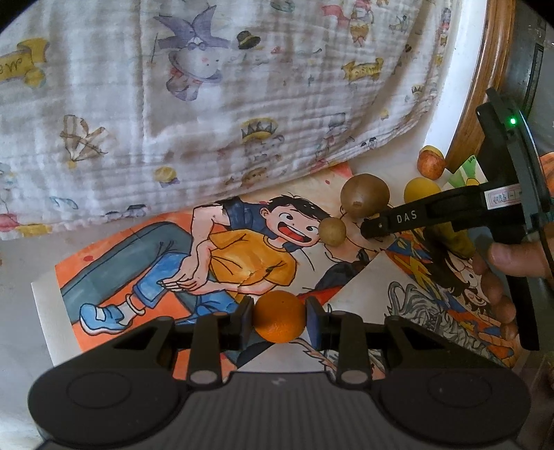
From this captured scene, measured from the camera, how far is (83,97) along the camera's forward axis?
0.312ft

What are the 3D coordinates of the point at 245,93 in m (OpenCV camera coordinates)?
(-0.024, -0.104, 0.160)

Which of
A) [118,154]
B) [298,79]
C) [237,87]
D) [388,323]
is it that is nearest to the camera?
[388,323]

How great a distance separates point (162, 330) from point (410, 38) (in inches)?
17.42

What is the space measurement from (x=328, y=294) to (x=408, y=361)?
0.436 ft

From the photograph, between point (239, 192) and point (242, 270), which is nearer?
point (242, 270)

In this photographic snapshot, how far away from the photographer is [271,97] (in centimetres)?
17.5

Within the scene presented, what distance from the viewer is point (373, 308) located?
0.187 metres

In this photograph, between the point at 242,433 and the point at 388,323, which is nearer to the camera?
the point at 242,433

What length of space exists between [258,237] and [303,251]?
0.138ft

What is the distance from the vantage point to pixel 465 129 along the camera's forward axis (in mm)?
450

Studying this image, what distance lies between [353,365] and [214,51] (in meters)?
0.179

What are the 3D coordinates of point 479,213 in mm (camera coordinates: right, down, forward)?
(129, -17, 128)

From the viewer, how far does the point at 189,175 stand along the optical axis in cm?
17.3

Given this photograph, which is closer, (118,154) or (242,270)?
(118,154)

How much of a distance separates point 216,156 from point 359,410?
175mm

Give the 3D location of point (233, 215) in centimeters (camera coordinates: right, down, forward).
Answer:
(-4.3, -2.4, 24.2)

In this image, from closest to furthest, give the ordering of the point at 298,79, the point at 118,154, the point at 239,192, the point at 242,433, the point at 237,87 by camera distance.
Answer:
the point at 242,433
the point at 118,154
the point at 237,87
the point at 298,79
the point at 239,192

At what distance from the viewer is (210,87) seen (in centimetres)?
14.2

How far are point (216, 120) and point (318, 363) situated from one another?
0.570ft

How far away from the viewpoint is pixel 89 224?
152mm

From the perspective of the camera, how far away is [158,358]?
65 mm

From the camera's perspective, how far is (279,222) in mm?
254
